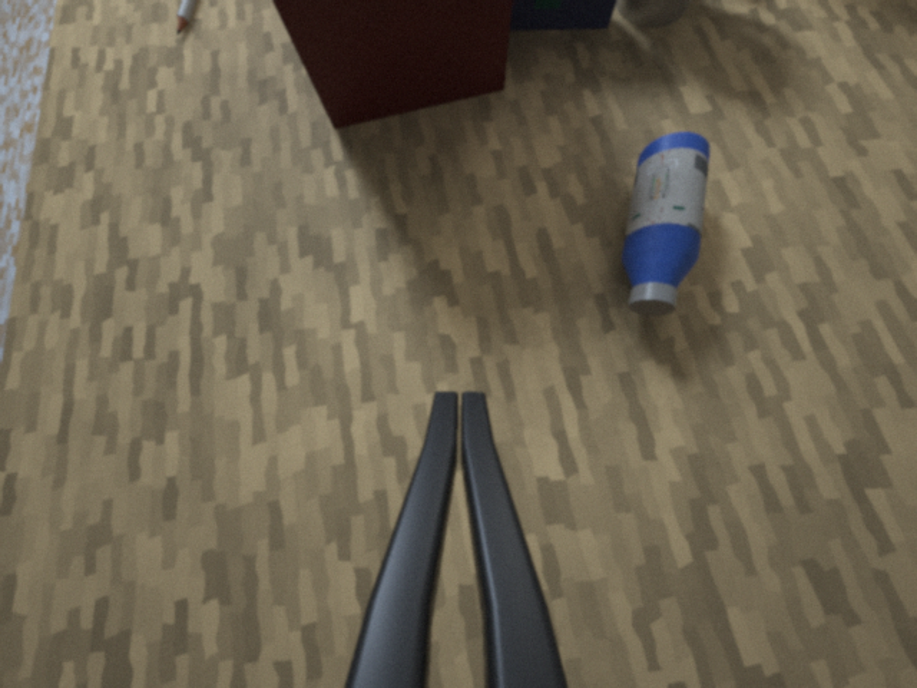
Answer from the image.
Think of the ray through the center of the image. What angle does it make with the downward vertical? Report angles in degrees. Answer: 14
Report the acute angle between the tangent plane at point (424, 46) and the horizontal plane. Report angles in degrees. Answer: 90
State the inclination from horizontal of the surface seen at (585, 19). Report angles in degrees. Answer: 90
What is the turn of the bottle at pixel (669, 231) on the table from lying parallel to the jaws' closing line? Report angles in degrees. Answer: 76
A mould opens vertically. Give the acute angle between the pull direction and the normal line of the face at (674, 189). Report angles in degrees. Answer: 15
